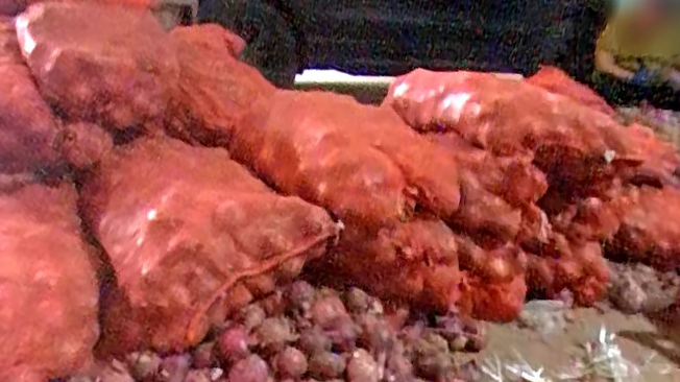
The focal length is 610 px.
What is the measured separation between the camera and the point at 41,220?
138.7 centimetres

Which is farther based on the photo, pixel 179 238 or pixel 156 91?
pixel 156 91

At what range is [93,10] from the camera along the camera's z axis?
173.0 centimetres

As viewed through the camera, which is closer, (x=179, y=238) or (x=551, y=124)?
(x=179, y=238)

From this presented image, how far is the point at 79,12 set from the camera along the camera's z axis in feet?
5.682

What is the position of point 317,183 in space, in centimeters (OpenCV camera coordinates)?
(-5.0, -1.7, 135.2)

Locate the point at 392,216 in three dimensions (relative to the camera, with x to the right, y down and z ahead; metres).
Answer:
(0.116, 0.056, 1.342)

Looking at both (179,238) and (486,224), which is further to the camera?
(486,224)

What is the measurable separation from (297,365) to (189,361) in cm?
21.0

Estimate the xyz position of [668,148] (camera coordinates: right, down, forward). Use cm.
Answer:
(94.5, -12.2, 176.0)

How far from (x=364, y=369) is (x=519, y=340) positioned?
0.461m

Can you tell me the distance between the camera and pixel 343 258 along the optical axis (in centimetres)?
139.7

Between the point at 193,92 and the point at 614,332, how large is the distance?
1363mm

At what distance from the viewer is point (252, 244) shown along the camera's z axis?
1259 millimetres

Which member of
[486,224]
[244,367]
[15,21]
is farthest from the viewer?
[15,21]

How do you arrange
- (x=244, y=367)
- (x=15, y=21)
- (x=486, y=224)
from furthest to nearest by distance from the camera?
1. (x=15, y=21)
2. (x=486, y=224)
3. (x=244, y=367)

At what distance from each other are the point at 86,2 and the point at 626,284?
5.635ft

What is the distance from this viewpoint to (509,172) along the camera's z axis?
61.31 inches

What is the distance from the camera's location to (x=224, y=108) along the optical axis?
1.792 m

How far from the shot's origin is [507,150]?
1542mm

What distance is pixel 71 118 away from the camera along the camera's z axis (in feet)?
5.161

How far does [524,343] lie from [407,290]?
0.307m

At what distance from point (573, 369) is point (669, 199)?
2.136 ft
